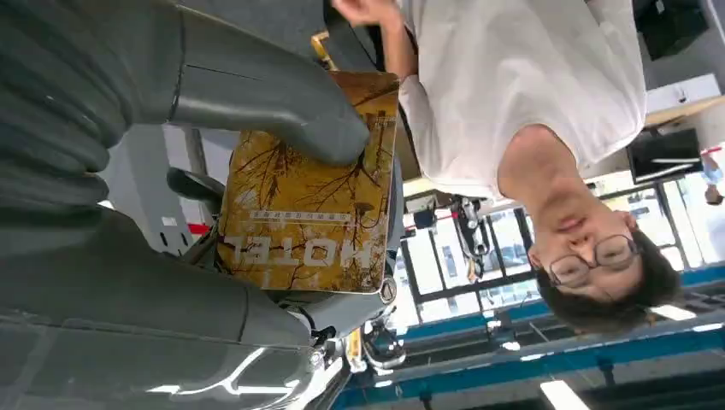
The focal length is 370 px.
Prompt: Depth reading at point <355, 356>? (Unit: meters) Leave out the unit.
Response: 1.93

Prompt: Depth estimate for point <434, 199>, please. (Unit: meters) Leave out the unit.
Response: 4.87

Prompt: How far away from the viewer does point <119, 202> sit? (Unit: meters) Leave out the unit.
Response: 1.15

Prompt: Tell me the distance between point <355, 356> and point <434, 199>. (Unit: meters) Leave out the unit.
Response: 3.22

